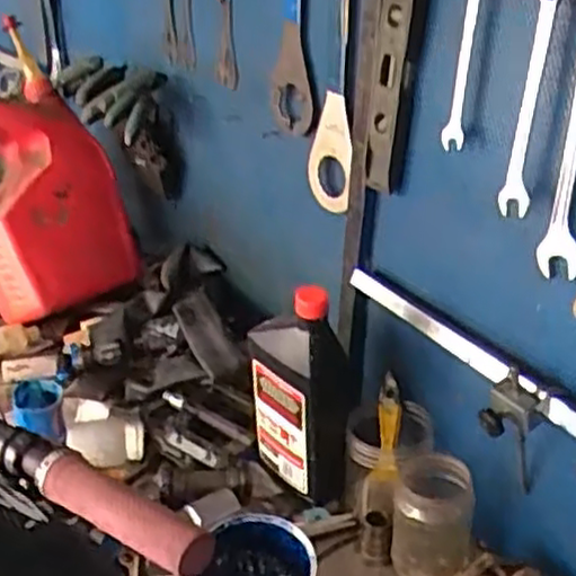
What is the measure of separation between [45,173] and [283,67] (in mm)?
437

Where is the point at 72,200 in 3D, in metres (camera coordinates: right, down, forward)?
(-0.300, -0.121, 1.185)

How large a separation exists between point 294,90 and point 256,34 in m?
0.076

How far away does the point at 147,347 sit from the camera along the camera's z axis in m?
1.022

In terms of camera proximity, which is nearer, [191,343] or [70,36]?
[191,343]

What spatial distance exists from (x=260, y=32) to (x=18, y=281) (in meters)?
0.477

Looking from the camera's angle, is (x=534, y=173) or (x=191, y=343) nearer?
(x=534, y=173)

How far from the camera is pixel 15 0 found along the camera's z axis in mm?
1525

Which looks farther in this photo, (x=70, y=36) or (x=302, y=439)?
(x=70, y=36)

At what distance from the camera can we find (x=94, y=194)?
120.0cm

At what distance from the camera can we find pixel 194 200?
45.05 inches

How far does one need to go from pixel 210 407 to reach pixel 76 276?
1.119ft

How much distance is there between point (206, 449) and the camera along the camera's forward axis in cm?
88.5

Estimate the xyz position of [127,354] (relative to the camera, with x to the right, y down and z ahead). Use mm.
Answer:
(-196, 83, 1017)

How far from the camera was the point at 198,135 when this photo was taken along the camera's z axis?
1.092 metres

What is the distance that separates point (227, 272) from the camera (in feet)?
3.645

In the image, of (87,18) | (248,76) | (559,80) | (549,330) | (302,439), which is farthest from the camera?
(87,18)

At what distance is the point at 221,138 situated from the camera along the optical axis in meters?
1.046

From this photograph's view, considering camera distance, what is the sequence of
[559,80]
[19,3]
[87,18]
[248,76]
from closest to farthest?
[559,80], [248,76], [87,18], [19,3]

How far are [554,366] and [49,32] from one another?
110.4 centimetres

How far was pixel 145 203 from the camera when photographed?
1.251 metres

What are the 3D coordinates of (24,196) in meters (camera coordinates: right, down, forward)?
(-0.355, -0.121, 1.149)

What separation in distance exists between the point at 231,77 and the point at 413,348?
1.338ft
